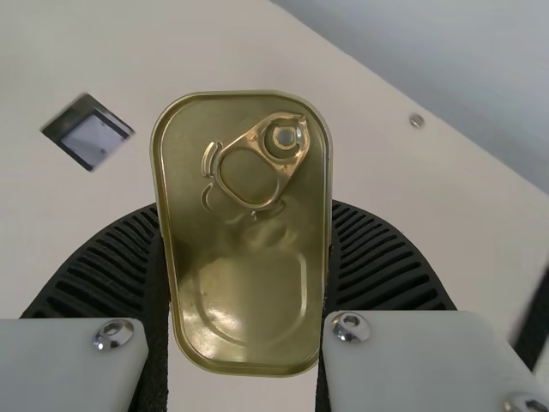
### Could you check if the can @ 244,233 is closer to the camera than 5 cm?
no

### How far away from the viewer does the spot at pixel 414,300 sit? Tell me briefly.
It's about 7.5 cm away.

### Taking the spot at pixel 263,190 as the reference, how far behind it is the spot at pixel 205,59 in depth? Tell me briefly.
The spot at pixel 205,59 is 23.1 cm farther back.

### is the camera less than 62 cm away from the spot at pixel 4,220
yes

